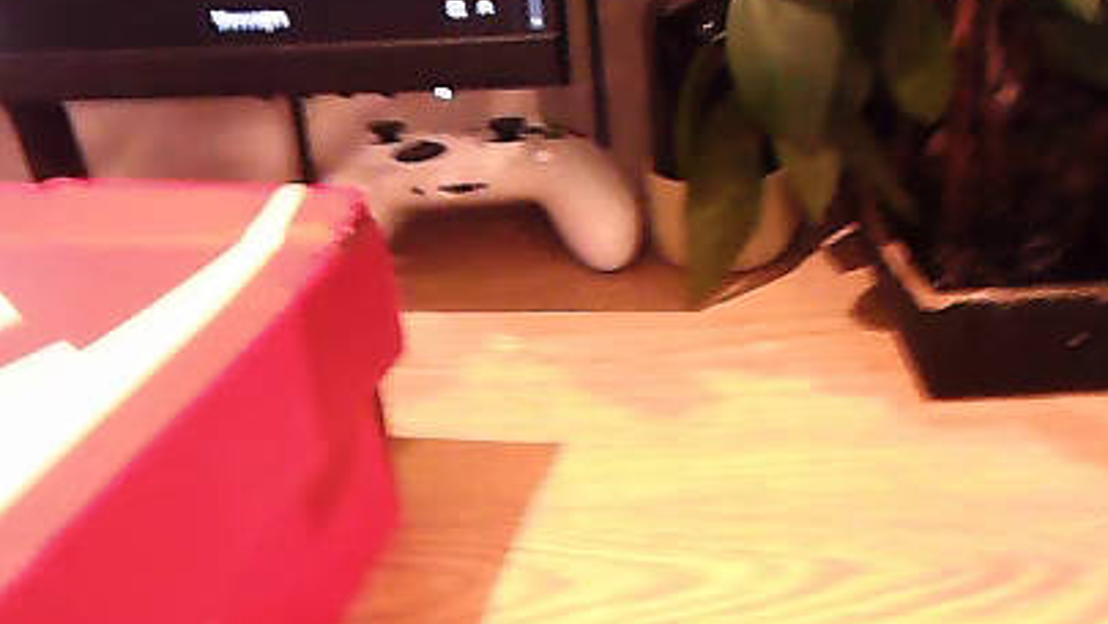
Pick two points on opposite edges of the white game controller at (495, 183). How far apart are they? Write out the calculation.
Actual size ~ 13.8 cm
Opposite edges: (352, 158), (637, 208)
Size in pixels = sqrt((637 - 352)**2 + (208 - 158)**2) = 289 px
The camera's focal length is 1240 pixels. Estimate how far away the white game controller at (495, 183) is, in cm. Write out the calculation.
Distance = focal length * actual size / size in pixels = 1240 * 13.8 / 289 = 59.2 cm
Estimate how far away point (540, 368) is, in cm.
49.7
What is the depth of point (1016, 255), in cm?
49.6
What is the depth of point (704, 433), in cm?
44.8
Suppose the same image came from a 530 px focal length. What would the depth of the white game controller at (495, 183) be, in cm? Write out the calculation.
Distance = focal length * actual size / size in pixels = 530 * 13.8 / 289 = 25.3 cm
